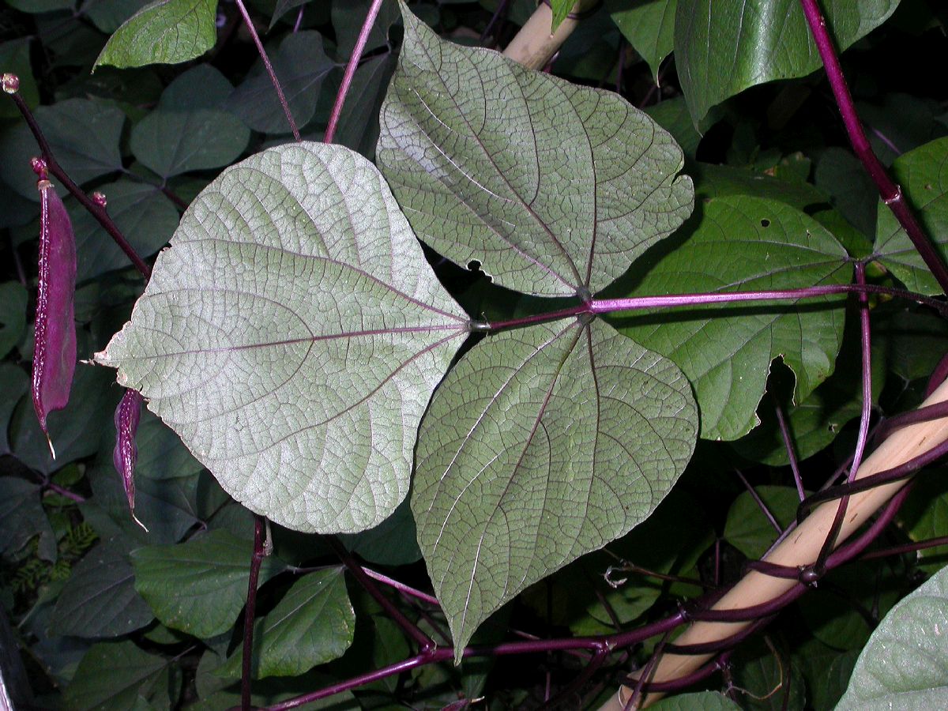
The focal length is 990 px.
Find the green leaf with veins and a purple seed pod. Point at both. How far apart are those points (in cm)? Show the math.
Green leaf with veins: at (295, 336), depth ≈ 29.2 cm
Purple seed pod: at (55, 306), depth ≈ 30.0 cm
Gap across the image ≈ 7.5 cm
Depth gap = 30.0 - 29.2 = 0.8 cm
Total distance = √(gap across the image² + depth gap²) = √(7.5² + 0.8²) = 7.5 cm
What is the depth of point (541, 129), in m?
0.297
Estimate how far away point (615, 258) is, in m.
0.310
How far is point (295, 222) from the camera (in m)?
0.293
